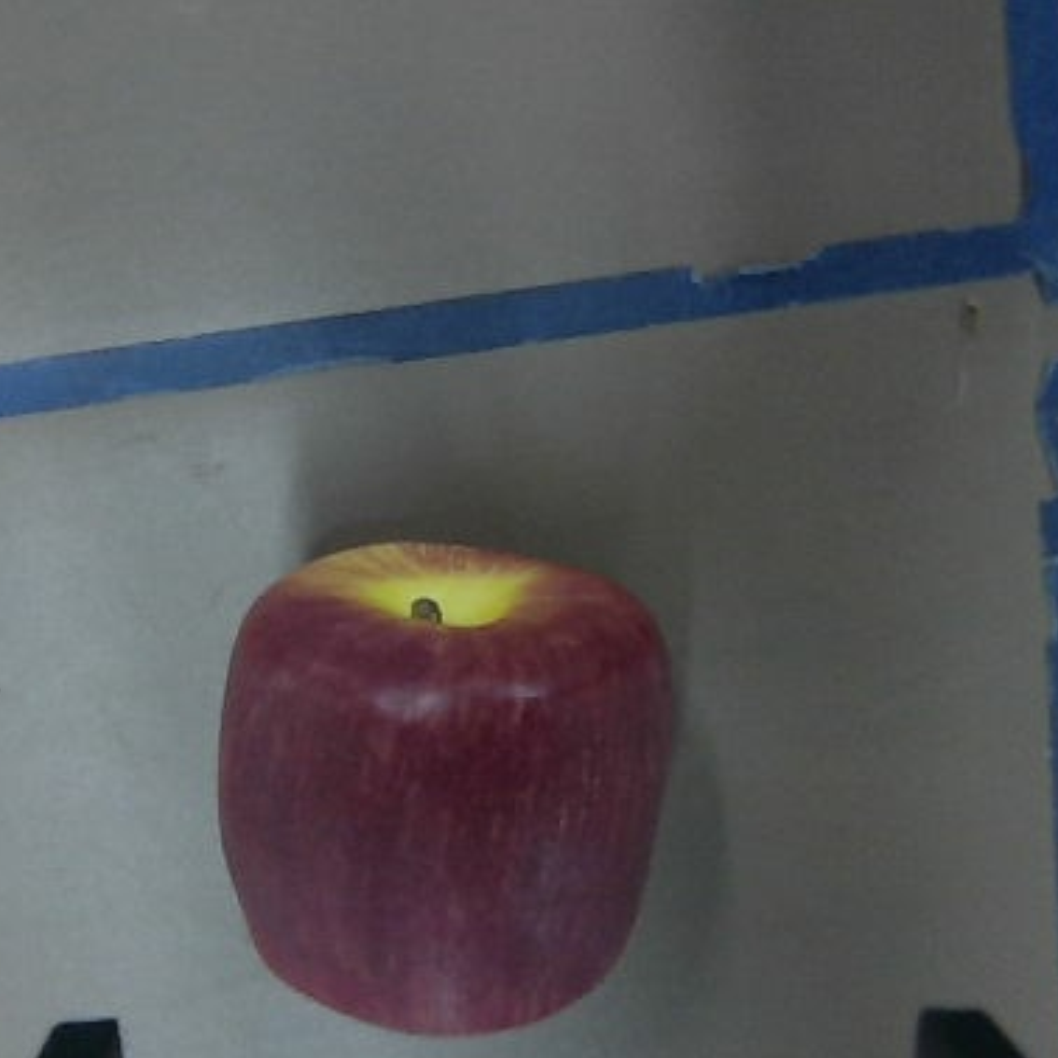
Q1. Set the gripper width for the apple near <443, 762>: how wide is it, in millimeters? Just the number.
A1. 69

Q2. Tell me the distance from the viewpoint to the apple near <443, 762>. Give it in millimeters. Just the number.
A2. 183

